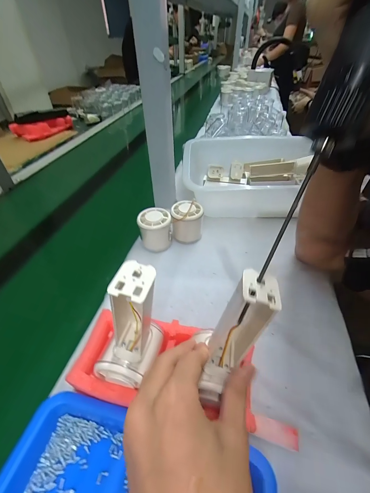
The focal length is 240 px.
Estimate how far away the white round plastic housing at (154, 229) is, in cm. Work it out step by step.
Opposite edges: (155, 207), (155, 252)
Physical size ≈ 8.1 cm
Apparent size = 252 − 207 = 45 px
Distance = focal length × physical size ÷ apparent size = 240 × 8.1 ÷ 45 = 43.2 cm
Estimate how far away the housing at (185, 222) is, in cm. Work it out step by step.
Opposite edges: (187, 200), (187, 244)
Physical size ≈ 8.0 cm
Apparent size = 244 − 200 = 44 px
Distance = focal length × physical size ÷ apparent size = 240 × 8.0 ÷ 44 = 43.6 cm
